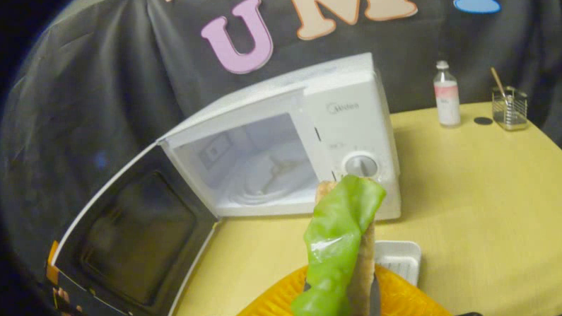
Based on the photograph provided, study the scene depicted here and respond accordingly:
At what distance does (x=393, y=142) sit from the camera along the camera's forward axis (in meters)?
0.266

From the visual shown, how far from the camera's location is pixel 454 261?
0.654ft

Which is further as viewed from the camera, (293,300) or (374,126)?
(374,126)

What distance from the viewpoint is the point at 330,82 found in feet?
0.751

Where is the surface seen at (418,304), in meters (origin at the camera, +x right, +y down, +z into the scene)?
(0.057, 0.076, 0.068)

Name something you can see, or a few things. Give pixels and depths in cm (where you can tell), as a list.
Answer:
- open microwave (281, 146)
- food (336, 251): 9.4 cm
- door (132, 244)

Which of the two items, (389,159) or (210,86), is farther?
(210,86)

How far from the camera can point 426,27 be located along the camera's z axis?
0.439m

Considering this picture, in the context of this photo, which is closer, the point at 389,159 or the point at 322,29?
the point at 389,159

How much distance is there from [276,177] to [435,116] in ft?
1.678

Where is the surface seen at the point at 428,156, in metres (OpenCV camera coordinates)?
(0.317, -0.008, 0.416)

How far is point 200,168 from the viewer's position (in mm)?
486

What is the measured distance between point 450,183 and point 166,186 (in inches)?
21.38

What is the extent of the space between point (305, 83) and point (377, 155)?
0.137 meters

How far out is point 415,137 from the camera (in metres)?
0.506

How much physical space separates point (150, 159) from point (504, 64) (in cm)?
95.2

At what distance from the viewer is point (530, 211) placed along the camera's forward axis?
0.573 feet

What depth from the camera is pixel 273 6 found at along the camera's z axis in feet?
1.856
